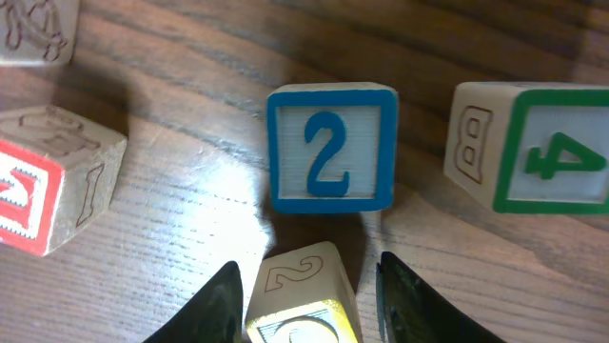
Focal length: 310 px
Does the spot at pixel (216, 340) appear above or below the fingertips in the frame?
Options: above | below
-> below
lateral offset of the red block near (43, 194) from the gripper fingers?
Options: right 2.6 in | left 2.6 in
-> left 2.6 in
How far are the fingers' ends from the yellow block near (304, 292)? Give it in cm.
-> 0.8 cm
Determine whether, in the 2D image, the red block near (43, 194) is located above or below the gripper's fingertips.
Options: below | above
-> above
